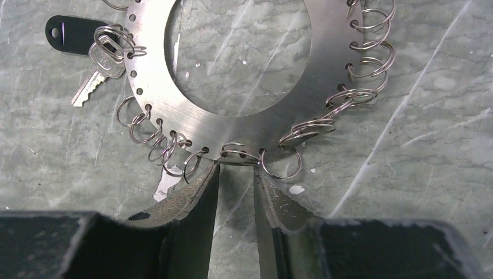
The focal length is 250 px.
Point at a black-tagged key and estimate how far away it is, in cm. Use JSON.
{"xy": [69, 30], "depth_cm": 16.1}
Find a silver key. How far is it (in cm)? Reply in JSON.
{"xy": [110, 67], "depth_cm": 16.2}
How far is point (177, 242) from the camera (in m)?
0.063
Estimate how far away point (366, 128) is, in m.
0.141
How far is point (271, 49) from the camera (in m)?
0.145
